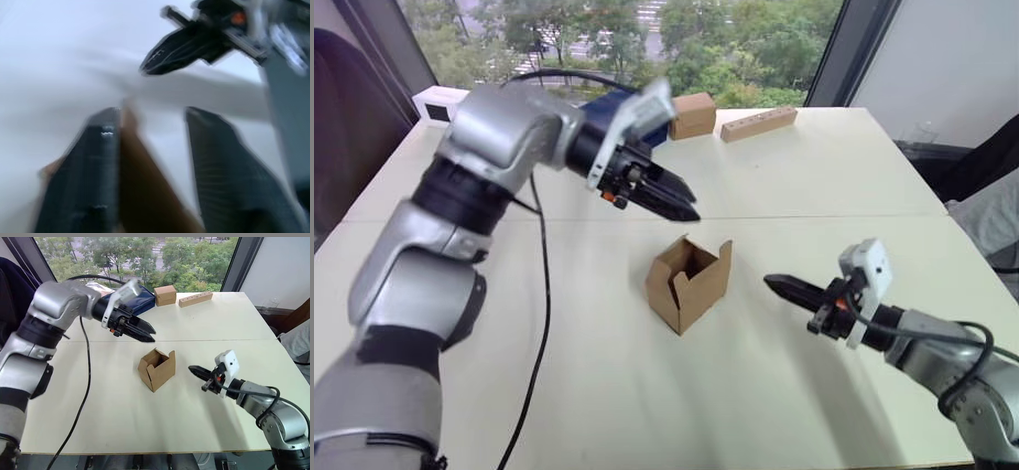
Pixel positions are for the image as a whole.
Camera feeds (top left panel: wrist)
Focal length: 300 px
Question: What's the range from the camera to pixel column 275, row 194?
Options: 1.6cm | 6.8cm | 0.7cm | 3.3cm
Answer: 6.8cm

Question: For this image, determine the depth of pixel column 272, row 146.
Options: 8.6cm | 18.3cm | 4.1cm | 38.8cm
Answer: 38.8cm

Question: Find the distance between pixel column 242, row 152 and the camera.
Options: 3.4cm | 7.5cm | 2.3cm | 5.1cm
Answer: 7.5cm

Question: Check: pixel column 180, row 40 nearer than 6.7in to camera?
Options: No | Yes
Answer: No

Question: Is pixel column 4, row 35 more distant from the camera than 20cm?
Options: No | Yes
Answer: Yes

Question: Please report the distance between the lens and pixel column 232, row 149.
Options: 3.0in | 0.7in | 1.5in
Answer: 3.0in

